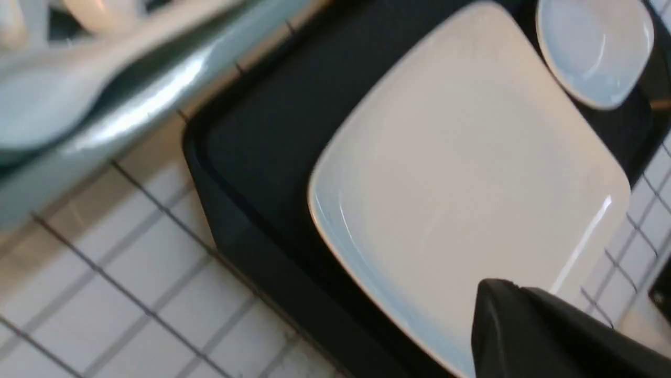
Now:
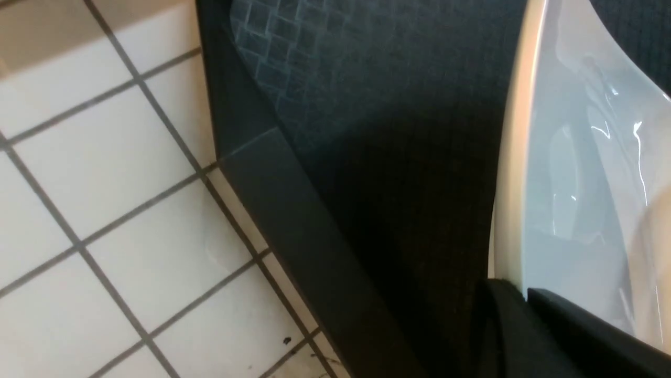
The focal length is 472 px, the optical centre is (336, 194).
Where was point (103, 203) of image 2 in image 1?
[164, 275]
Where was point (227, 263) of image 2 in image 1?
[246, 293]
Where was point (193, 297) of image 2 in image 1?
[229, 318]
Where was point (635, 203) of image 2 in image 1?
[528, 181]
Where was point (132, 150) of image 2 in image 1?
[174, 239]
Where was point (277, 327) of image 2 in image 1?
[285, 324]
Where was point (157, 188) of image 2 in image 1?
[194, 258]
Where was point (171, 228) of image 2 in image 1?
[207, 280]
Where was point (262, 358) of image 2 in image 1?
[280, 345]
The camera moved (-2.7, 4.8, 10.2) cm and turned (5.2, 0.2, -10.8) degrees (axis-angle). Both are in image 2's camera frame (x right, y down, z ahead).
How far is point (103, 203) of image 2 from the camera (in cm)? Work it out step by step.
Match in image 1: (164, 275)
Lens distortion: small
Without the rotation = (164, 275) rotated by (-5.2, -0.2, 10.8) degrees = (143, 285)
Disparity in y = 285 − 203 = 82 px
Pixels from centre = 285 − 194 = 91 px
Depth = (focal length × move down − pixels from centre × move ahead) / disparity = (472 × 4.8 − 91 × 10.2) / 82 = (2265.6 − 928.2) / 82 = 1337.4 / 82 = 16.3 cm
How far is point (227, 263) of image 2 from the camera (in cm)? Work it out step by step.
Match in image 1: (246, 293)
Lens distortion: small
Without the rotation = (246, 293) rotated by (-5.2, -0.2, 10.8) degrees = (221, 319)
Disparity in y = 319 − 263 = 56 px
Pixels from centre = 319 − 194 = 125 px
Depth = (focal length × move down − pixels from centre × move ahead) / disparity = (472 × 4.8 − 125 × 10.2) / 56 = (2265.6 − 1275) / 56 = 990.6 / 56 = 17.7 cm
